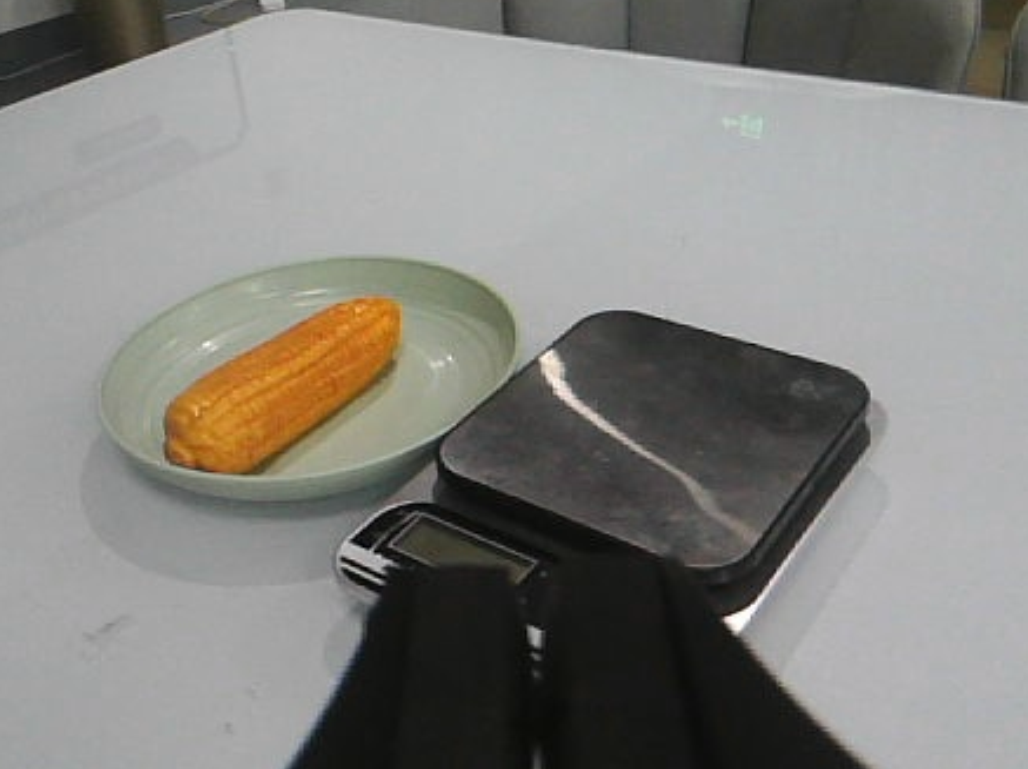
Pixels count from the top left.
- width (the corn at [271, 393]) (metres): 0.044
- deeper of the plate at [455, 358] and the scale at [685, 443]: plate
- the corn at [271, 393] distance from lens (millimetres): 501
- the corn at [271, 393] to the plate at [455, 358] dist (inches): 4.2
